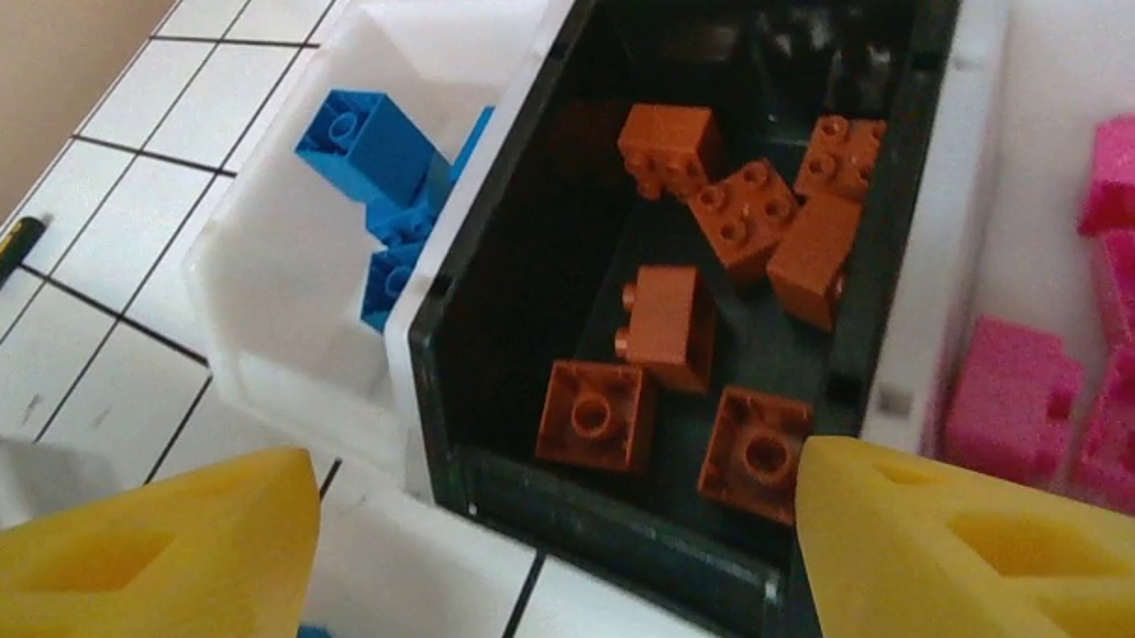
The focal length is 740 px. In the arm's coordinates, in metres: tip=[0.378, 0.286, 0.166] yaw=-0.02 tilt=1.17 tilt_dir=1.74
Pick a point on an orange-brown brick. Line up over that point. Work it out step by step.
Orange-brown brick: at (668, 337)
Where the gripper would land: (752, 620)
Gap right in the image ≈ -0.012 m
Gap up in the image ≈ 0.079 m
Image right, in the arm's axes = (cos(yaw), sin(yaw)) = (cos(-0.02), sin(-0.02)) = (1.000, -0.020)
Image up, in the arm's axes = (-sin(yaw), cos(yaw)) = (0.020, 1.000)
Move = gap right × image right + gap up × image up = -0.012 × (1.000, -0.020) + 0.079 × (0.020, 1.000) = (-0.010, 0.079) m
Target = tip + move = (0.378, 0.286) + (-0.010, 0.079) = (0.368, 0.365) m
Length of the move = √((-0.010)² + 0.079²) = 0.080 m
Lined up already (within 0.02 m)? 0.080 ≥ 0.02, so no
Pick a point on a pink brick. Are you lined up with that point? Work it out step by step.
Pink brick: at (1107, 210)
Where the gripper would land: (752, 620)
Gap right in the image ≈ 0.113 m
Gap up in the image ≈ 0.093 m
Image right, in the arm's axes = (cos(yaw), sin(yaw)) = (cos(-0.02), sin(-0.02)) = (1.000, -0.020)
Image up, in the arm's axes = (-sin(yaw), cos(yaw)) = (0.020, 1.000)
Move = gap right × image right + gap up × image up = 0.113 × (1.000, -0.020) + 0.093 × (0.020, 1.000) = (0.115, 0.091) m
Target = tip + move = (0.378, 0.286) + (0.115, 0.091) = (0.493, 0.377) m
Length of the move = √(0.115² + 0.091²) = 0.147 m
Lined up (within 0.02 m)? 0.147 ≥ 0.02, so no
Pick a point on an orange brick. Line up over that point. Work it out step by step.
Orange brick: at (804, 268)
Where the gripper would land: (752, 620)
Gap right in the image ≈ 0.032 m
Gap up in the image ≈ 0.092 m
Image right, in the arm's axes = (cos(yaw), sin(yaw)) = (cos(-0.02), sin(-0.02)) = (1.000, -0.020)
Image up, in the arm's axes = (-sin(yaw), cos(yaw)) = (0.020, 1.000)
Move = gap right × image right + gap up × image up = 0.032 × (1.000, -0.020) + 0.092 × (0.020, 1.000) = (0.034, 0.091) m
Target = tip + move = (0.378, 0.286) + (0.034, 0.091) = (0.412, 0.377) m
Length of the move = √(0.034² + 0.091²) = 0.097 m
Lined up already (within 0.02 m)? 0.097 ≥ 0.02, so no
